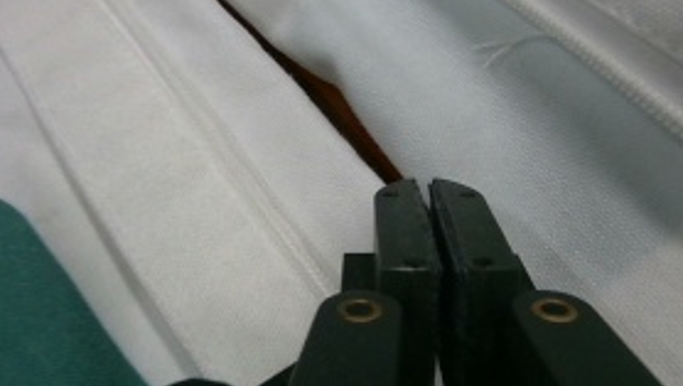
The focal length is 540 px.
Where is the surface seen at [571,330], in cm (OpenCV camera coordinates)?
(2.8, 1.7, 6.4)

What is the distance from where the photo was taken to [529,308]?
2.70 inches

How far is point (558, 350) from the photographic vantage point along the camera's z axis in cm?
6.1

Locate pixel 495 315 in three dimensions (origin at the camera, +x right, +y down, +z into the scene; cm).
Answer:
(2.2, 1.7, 7.5)

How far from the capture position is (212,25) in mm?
195

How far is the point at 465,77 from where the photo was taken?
158mm

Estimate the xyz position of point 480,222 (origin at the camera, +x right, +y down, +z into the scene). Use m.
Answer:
(0.023, 0.005, 0.088)

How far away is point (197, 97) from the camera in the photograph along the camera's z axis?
7.17 inches

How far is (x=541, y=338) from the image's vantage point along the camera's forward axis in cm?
6.3

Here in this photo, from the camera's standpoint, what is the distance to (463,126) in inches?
5.93

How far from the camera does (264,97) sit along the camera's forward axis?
17.7cm

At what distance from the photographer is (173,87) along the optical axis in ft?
0.614
